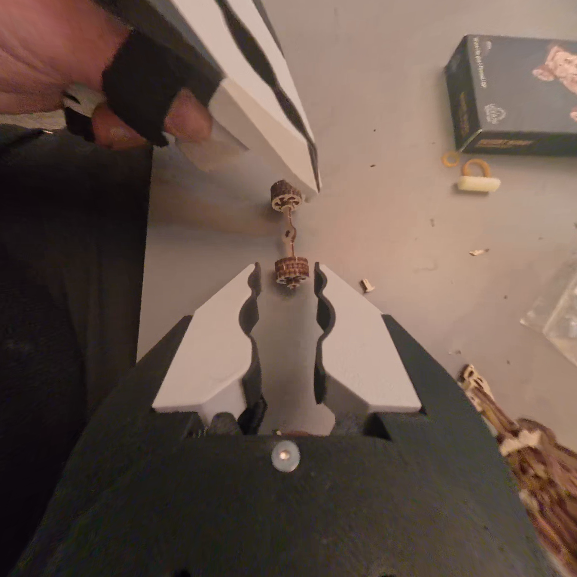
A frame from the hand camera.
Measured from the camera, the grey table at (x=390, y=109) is 0.20 meters away.
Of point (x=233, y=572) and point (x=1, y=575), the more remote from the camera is point (x=1, y=575).
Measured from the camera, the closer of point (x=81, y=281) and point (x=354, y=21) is point (x=81, y=281).
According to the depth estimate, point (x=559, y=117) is 0.17 meters from the camera.
